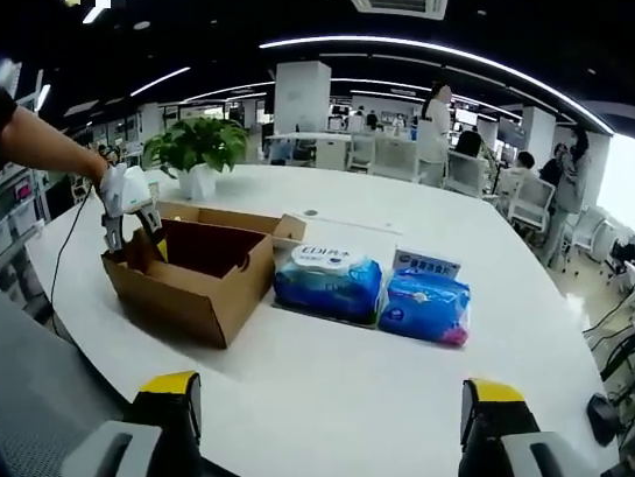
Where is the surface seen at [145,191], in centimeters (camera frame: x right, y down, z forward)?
(-25.0, -7.5, 29.0)

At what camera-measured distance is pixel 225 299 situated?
0.267 m

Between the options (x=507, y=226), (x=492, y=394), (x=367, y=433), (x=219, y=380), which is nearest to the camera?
(x=492, y=394)

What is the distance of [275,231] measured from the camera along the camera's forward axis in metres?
0.374

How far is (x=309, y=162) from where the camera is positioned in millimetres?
4522

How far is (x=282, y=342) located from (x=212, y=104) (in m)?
7.021

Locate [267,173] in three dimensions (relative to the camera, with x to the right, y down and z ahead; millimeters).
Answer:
(-241, -317, 1145)

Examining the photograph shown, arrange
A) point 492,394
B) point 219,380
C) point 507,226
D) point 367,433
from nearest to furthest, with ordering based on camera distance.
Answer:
point 492,394 → point 367,433 → point 219,380 → point 507,226

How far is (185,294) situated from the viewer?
24.8cm

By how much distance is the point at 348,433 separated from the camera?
0.187 m

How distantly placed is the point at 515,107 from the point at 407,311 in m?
7.165

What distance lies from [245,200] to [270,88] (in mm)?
5912

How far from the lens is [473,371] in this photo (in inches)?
9.39

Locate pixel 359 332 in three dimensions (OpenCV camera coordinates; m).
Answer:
(0.056, 0.127, 0.312)

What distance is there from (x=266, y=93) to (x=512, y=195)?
577.5 cm

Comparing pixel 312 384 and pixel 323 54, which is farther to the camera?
pixel 323 54

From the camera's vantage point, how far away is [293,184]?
3.094 feet

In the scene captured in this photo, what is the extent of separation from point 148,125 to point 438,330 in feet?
24.352

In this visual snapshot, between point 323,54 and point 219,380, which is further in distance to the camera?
point 323,54

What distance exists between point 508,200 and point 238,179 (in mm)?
2595

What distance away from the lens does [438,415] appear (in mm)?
193

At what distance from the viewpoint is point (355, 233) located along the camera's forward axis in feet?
1.890

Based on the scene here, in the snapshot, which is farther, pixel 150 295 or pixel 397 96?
pixel 397 96
